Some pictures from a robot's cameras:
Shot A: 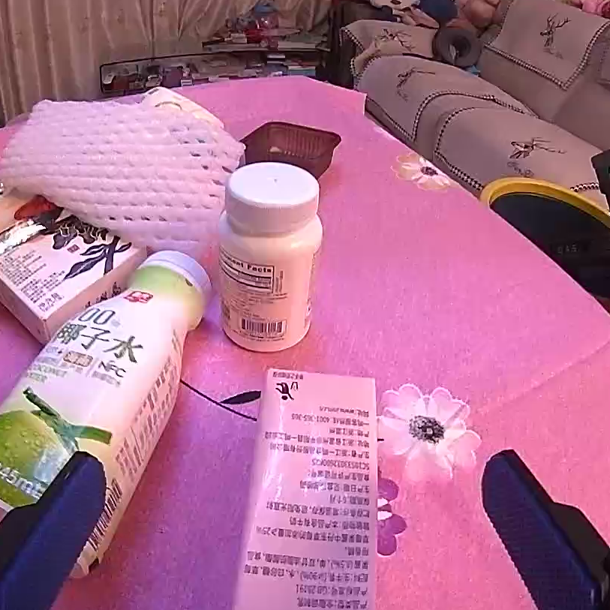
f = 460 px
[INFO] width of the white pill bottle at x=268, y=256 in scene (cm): 4.3
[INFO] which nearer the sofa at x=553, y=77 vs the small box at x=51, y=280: small box
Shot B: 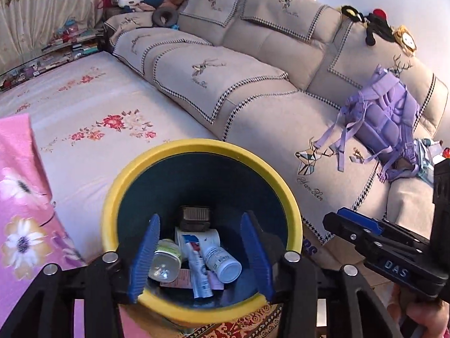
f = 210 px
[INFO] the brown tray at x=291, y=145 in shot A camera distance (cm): 36.0
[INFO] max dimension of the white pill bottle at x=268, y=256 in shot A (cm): 9.2
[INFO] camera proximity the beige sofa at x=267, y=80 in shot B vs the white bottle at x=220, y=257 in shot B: white bottle
